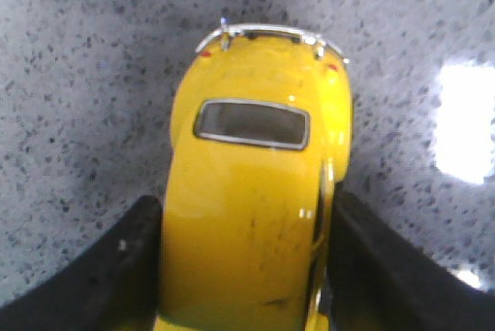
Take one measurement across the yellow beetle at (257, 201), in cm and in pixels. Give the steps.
Real span ≈ 3.4 cm
Opposite edges: (167, 193), (330, 208)
Span in pixels = √((330 − 167)² + (208 − 193)²) = 164 px
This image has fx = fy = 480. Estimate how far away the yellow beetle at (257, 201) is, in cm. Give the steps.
Depth = focal length × real span / span in pixels = 480 × 3.4 / 164 = 10.0 cm
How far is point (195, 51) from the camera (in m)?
0.132
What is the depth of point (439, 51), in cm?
12.1
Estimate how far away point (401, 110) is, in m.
0.124
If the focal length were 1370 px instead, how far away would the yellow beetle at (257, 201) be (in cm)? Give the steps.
Depth = focal length × real span / span in pixels = 1370 × 3.4 / 164 = 28.4 cm
